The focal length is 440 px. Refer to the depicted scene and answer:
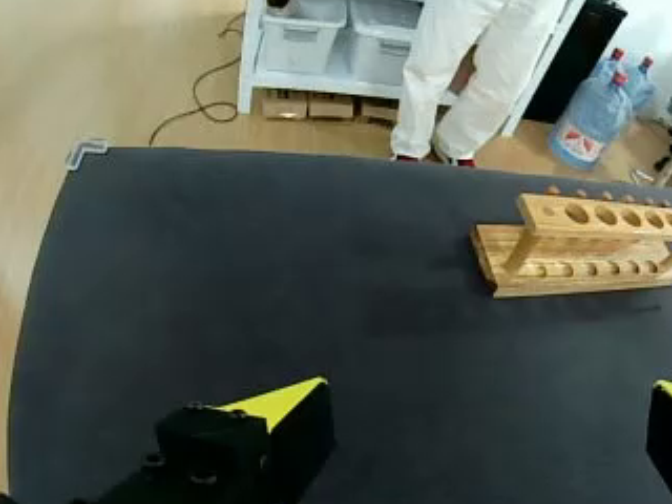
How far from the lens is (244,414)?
0.089 m

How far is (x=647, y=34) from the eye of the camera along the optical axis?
1.774m

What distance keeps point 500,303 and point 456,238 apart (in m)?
0.071

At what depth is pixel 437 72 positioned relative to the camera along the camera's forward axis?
3.825 feet

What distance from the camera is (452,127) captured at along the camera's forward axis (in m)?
1.413

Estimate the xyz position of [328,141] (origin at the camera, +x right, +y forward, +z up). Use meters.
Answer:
(-0.038, 1.619, 0.403)

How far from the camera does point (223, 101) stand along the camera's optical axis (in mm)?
1681

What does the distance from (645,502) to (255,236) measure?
14.26 inches

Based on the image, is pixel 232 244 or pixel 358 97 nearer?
pixel 232 244

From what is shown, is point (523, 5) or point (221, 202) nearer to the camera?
point (221, 202)

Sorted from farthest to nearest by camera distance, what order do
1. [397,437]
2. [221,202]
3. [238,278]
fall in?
[221,202] → [238,278] → [397,437]

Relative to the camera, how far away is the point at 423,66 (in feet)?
3.813

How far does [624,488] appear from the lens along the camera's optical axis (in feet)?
0.791

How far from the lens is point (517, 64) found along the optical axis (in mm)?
1125

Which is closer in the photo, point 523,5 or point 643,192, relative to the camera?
point 643,192

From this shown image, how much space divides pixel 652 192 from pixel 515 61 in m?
0.798

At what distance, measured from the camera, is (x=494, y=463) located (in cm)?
25.5

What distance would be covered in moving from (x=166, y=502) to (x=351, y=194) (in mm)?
338

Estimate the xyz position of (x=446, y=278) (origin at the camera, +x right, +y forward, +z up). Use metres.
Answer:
(0.088, 0.347, -0.021)

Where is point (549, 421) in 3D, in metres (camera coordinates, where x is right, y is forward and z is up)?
(0.145, 0.276, -0.126)

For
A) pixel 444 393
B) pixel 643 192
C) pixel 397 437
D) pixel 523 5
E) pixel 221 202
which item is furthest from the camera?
pixel 523 5

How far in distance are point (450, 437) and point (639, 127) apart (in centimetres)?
282.6

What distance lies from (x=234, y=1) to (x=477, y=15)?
70.16 inches
